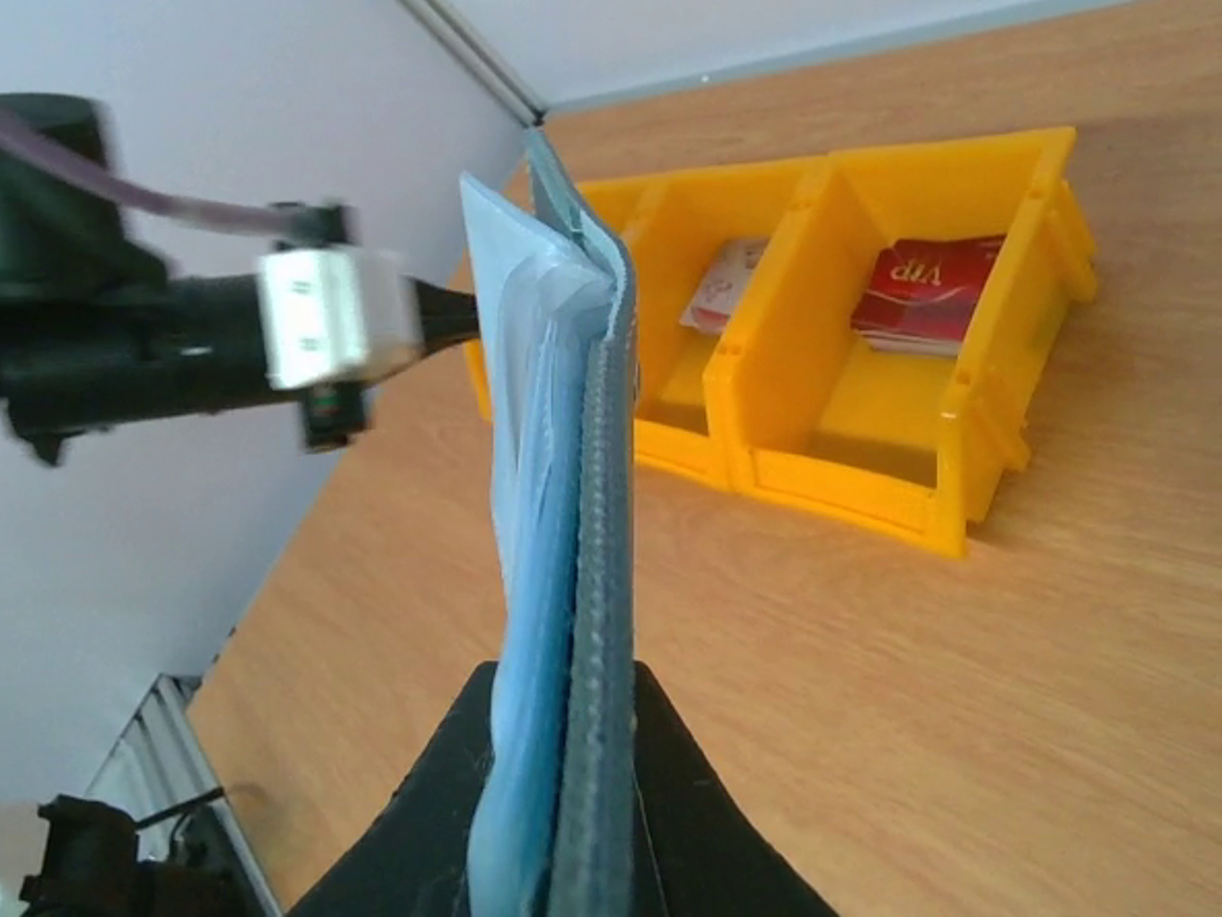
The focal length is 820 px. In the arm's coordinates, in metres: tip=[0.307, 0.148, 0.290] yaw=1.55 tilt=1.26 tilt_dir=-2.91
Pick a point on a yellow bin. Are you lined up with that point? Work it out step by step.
Yellow bin: at (779, 409)
Spot straight below the gripper: below the image
Error right in the image: about -0.046 m
Error up in the image: about 0.237 m
Image right, in the arm's axes = (cos(yaw), sin(yaw)) = (cos(1.55), sin(1.55)) = (0.021, 1.000)
Image up, in the arm's axes = (-sin(yaw), cos(yaw)) = (-1.000, 0.021)
Move = error right * image right + error up * image up = -0.046 * (0.021, 1.000) + 0.237 * (-1.000, 0.021) = (-0.238, -0.041) m
Goal = tip + move = (0.307, 0.148) + (-0.238, -0.041) = (0.069, 0.107) m
Distance to move = sqrt((-0.238)^2 + (-0.041)^2) = 0.242 m
Lined up (within 0.02 m)? 0.242 >= 0.02, so no
